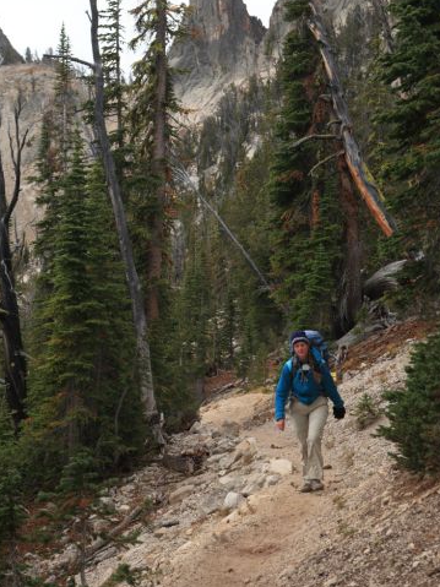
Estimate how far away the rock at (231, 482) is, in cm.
907.8
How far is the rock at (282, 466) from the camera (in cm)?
854.7
